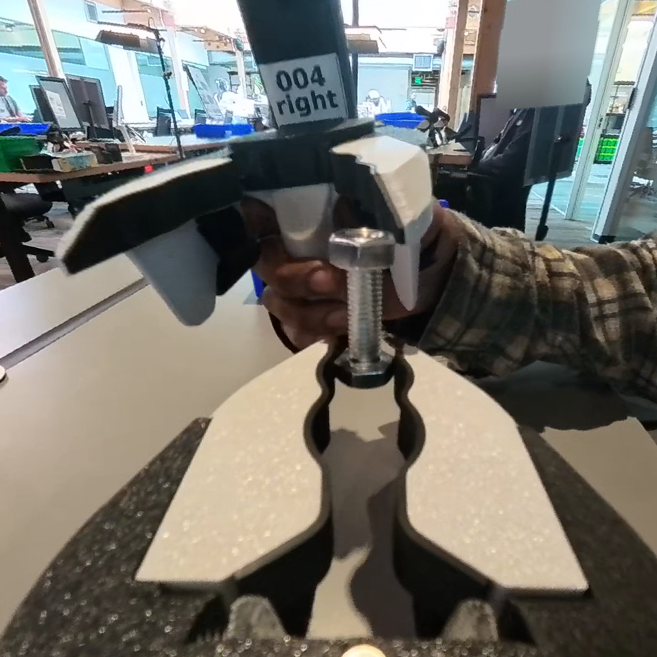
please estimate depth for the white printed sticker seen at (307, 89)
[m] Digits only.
0.231
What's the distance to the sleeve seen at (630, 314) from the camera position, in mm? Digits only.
327
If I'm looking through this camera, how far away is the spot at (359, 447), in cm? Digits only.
31.2
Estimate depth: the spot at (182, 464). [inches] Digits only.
3.2
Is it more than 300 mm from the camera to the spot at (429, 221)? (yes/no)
No
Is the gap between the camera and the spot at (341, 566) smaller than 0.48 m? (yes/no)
Yes
